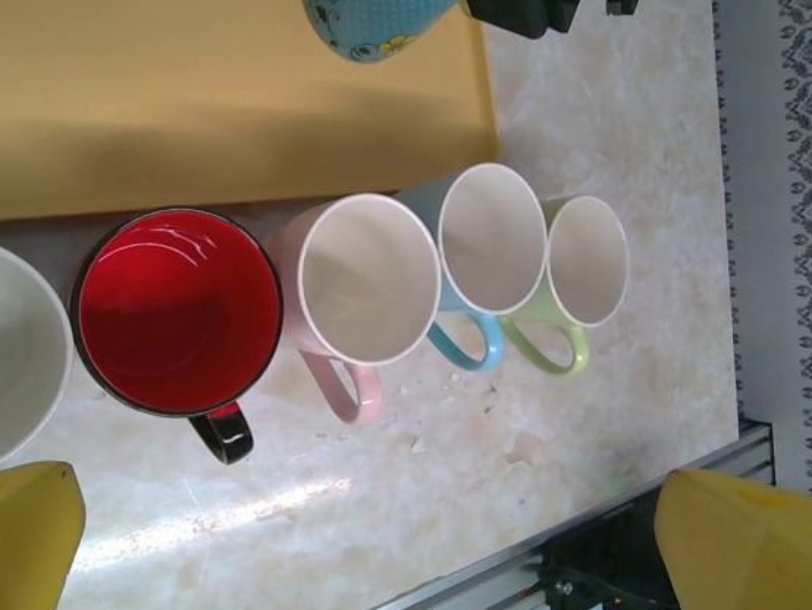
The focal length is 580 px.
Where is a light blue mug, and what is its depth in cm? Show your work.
Position in the image: (480, 212)
Edge pixels: (463, 172), (503, 355)
Size in pixels = √((503 − 463)² + (355 − 172)²) = 187 px
True size ≈ 10.6 cm
Distance = focal length × true size ÷ size in pixels = 580 × 10.6 ÷ 187 = 32.9 cm
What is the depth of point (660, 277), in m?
0.581
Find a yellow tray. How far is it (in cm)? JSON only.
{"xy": [96, 66], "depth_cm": 30.2}
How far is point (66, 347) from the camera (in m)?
0.217
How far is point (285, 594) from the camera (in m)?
0.356
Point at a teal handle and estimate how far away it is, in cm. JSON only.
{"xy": [486, 324], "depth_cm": 32.4}
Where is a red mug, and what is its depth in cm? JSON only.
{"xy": [176, 297], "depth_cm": 31.4}
